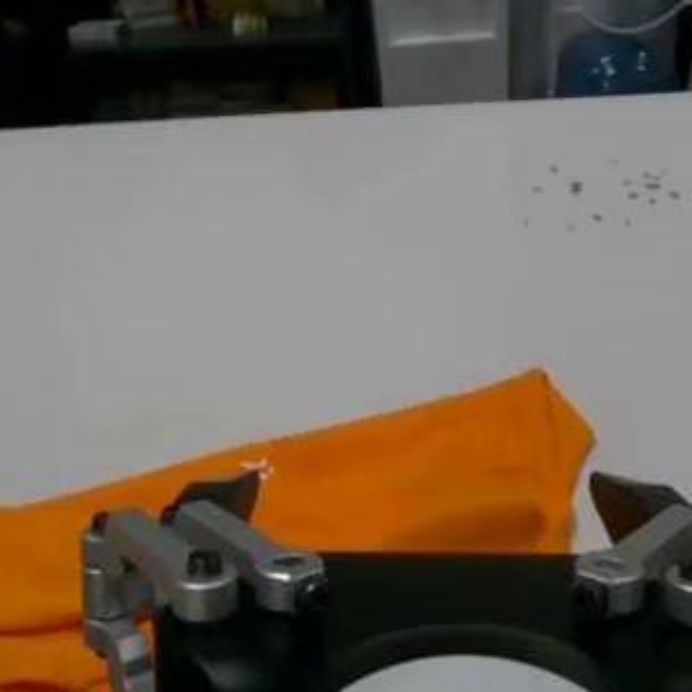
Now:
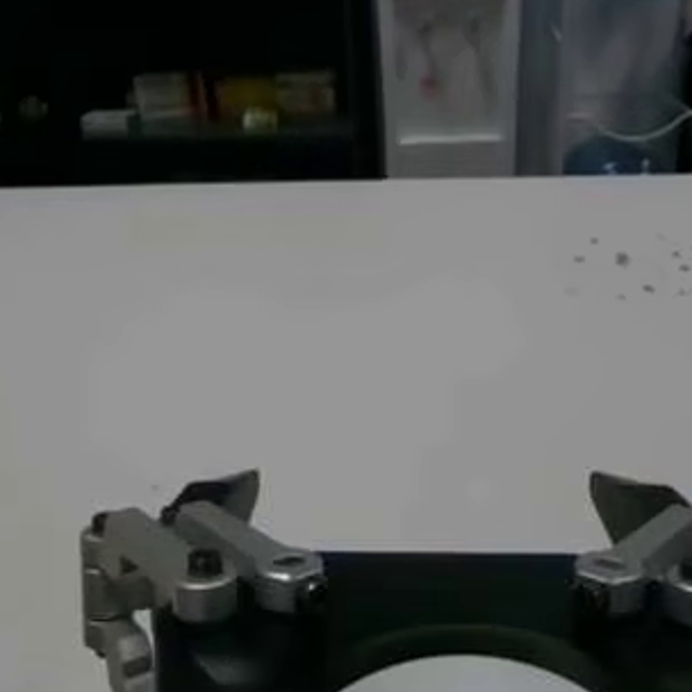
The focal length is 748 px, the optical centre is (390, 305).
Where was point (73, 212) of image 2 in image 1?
[63, 154]
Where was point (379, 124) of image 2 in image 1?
[369, 24]
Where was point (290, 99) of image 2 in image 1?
[278, 0]
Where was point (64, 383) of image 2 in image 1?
[65, 326]
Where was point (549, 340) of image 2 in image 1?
[498, 271]
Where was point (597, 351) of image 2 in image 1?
[540, 281]
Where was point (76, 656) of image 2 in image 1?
hidden
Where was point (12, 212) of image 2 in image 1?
[5, 156]
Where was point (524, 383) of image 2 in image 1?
[471, 314]
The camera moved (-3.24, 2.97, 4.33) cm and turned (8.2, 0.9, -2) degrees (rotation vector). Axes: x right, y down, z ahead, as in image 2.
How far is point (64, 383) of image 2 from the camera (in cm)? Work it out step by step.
Match in image 1: (65, 326)
Lens distortion: small
Corrected for the turn = (65, 326) rotated by (-8.2, -0.9, 2) degrees = (44, 423)
Disparity in y = 423 - 383 = 40 px
Pixels from centre = 423 - 305 = 118 px
Depth = (focal length · move down - pixels from centre · move ahead) / disparity = (748 · 2.97 - 118 · 4.33) / 40 = (2221.56 - 510.94) / 40 = 1710.62 / 40 = 42.8 cm
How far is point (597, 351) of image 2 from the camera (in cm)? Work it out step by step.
Match in image 1: (540, 281)
Lens distortion: small
Corrected for the turn = (540, 281) rotated by (-8.2, -0.9, 2) degrees = (528, 393)
Disparity in x = 528 - 597 = -69 px
Pixels from centre = 528 - 390 = 138 px
Depth = (focal length · move right - pixels from centre · move ahead) / disparity = (748 · (-3.24) - 138 · 4.33) / (-69) = (-2423.52 - 597.54) / (-69) = -3021.06 / (-69) = 43.8 cm
